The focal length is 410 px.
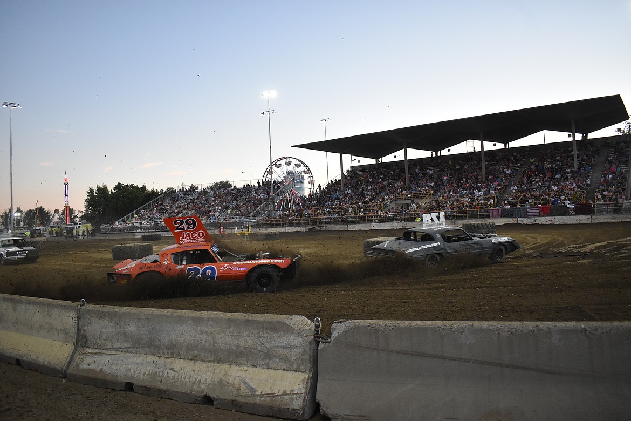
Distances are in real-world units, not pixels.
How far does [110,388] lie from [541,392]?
4255 millimetres

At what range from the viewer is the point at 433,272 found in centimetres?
1043

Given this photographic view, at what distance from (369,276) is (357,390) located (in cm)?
719

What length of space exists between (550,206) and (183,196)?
43.7 meters

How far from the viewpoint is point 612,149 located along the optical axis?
33.4 m

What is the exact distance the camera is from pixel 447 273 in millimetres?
10336

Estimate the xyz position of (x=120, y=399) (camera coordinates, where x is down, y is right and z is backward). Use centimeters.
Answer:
(197, -203, -431)

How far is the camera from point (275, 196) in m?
46.8

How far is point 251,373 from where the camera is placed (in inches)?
155

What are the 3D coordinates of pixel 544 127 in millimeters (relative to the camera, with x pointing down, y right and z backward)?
(-7202, 19916, -35938)

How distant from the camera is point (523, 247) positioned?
1498 cm

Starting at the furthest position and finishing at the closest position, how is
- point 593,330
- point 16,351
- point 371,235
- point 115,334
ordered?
point 371,235 > point 16,351 > point 115,334 > point 593,330

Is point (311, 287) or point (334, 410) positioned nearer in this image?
point (334, 410)

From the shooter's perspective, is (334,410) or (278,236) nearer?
(334,410)

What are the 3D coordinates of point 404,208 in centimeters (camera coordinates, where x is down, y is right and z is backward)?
(-16, 760, -3519)

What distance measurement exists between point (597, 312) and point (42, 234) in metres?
64.4

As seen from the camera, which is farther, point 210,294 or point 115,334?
point 210,294

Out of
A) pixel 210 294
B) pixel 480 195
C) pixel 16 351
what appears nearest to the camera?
pixel 16 351

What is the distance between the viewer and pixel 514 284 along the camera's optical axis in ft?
28.3

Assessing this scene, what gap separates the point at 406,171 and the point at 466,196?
775 cm

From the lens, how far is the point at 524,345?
3.17 m

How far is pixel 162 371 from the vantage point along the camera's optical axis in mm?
4320

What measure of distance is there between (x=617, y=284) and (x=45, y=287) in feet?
41.4
